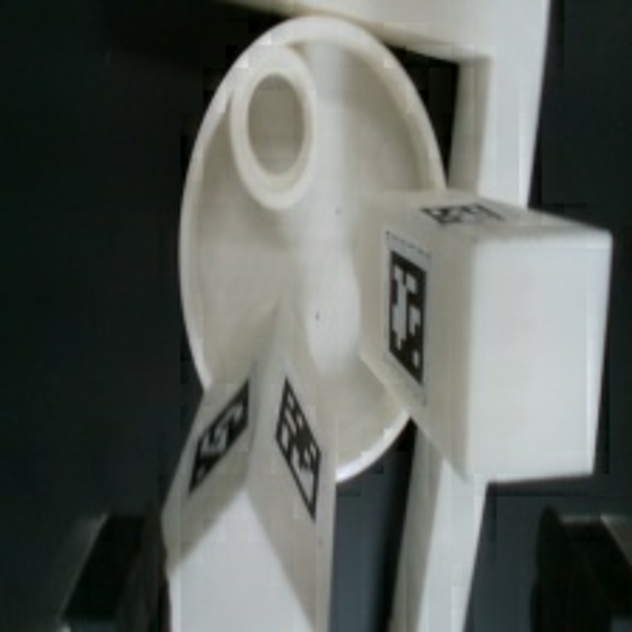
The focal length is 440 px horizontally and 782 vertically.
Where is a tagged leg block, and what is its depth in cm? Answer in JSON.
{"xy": [497, 339], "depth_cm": 10.7}
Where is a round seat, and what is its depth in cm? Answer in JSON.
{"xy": [283, 311], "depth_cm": 15.0}
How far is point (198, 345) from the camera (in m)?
0.163
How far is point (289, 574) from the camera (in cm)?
10.6
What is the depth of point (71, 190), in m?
0.179
